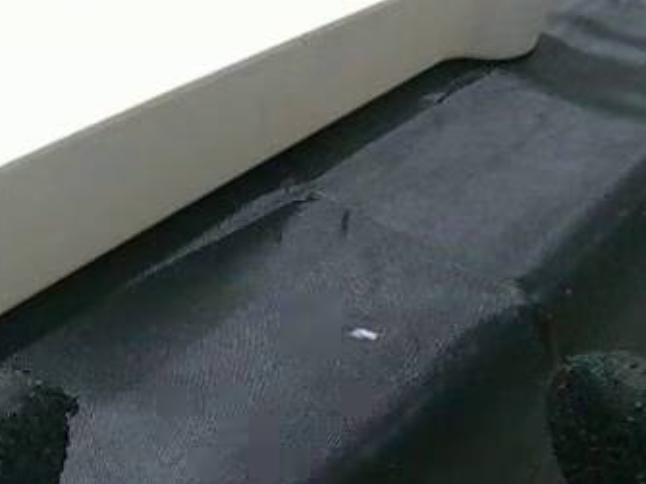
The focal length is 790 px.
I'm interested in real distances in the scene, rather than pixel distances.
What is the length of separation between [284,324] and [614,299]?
108mm

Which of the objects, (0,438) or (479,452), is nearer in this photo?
(0,438)

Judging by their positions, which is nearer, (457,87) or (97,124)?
(97,124)

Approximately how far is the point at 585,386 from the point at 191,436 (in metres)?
0.078

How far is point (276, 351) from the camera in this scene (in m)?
0.167

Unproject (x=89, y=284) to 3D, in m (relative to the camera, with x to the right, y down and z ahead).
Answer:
(-0.055, 0.010, 0.181)

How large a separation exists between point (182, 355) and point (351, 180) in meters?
0.089

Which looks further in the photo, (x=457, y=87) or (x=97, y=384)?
(x=457, y=87)

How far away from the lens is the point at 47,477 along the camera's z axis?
0.087 m

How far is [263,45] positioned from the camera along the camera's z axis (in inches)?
8.50

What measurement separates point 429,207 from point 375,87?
0.063 meters

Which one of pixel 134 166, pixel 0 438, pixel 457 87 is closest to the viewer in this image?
pixel 0 438

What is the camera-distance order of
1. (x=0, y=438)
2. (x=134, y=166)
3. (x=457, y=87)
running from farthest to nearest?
1. (x=457, y=87)
2. (x=134, y=166)
3. (x=0, y=438)

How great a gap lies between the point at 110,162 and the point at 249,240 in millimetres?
41

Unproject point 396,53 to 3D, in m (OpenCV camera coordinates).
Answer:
(0.024, -0.062, 0.271)

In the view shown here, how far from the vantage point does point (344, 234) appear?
0.209m

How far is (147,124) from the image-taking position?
0.606 ft

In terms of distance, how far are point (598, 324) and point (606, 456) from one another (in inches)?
5.59

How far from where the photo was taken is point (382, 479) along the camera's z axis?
15.2cm

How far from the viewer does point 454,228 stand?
21.5cm

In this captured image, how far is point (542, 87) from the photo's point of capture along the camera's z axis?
0.302 metres

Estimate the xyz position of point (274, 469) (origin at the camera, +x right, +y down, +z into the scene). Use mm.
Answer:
(-9, 42, 141)

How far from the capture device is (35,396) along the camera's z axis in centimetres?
8.6
